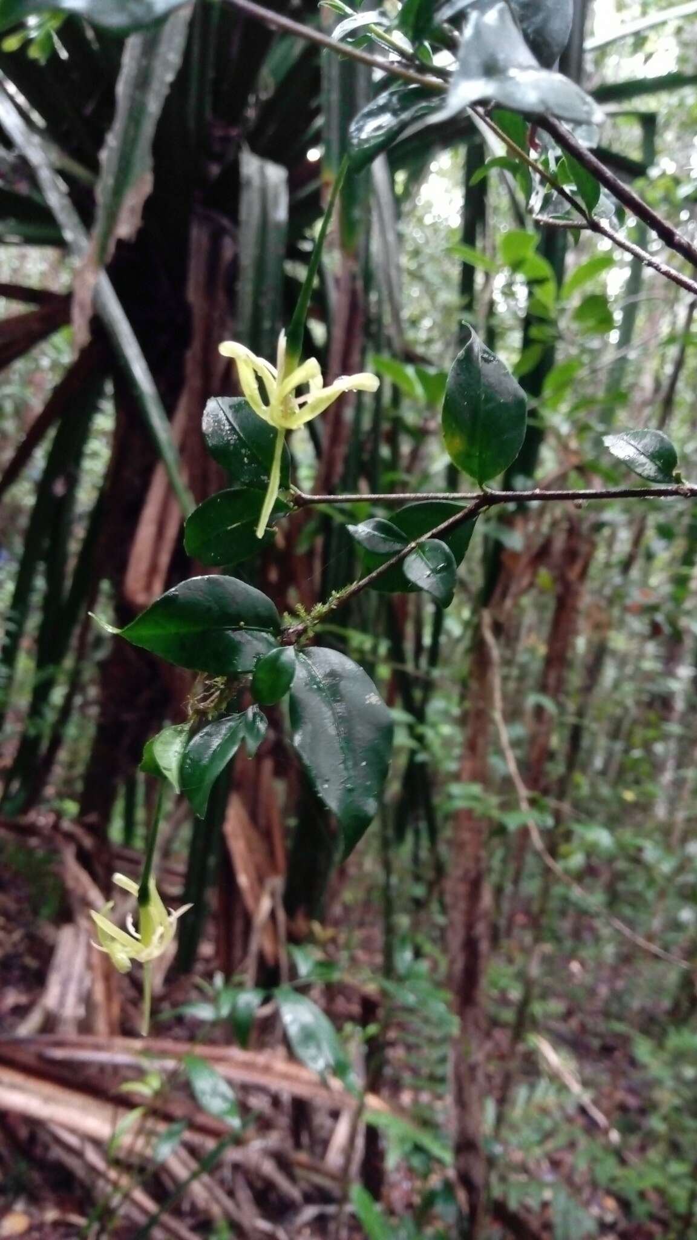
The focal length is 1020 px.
The yellow flower near (287, 401): how wide?
Answer:
40 mm
The narrow flower petal near (334, 396) width?
Answer:
4 mm
The plant stem near (150, 849) width?
Answer:
3 mm
Can u tell how long the narrow flower petal near (334, 396) is
Answer:
28 mm
How long is the yellow flower near (287, 401), measured along its longest visible side?
Answer:
62 mm
Width of the small green leaflet near (340, 737) greater than 50 mm? Yes or no?
Answer:
no
